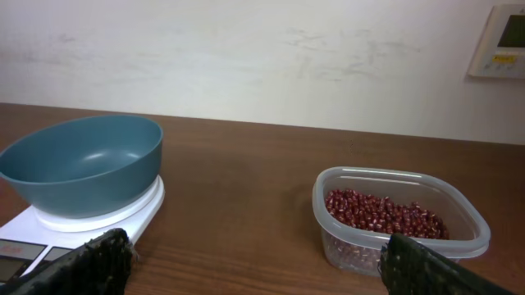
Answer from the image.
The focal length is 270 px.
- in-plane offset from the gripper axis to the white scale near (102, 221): left by 177 mm, down by 128 mm
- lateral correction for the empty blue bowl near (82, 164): left
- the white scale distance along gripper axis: 162 mm
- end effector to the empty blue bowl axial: 254 mm
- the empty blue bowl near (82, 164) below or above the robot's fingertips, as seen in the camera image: above
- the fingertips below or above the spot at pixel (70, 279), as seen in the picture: above
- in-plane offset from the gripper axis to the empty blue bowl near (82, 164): left by 252 mm, down by 105 mm
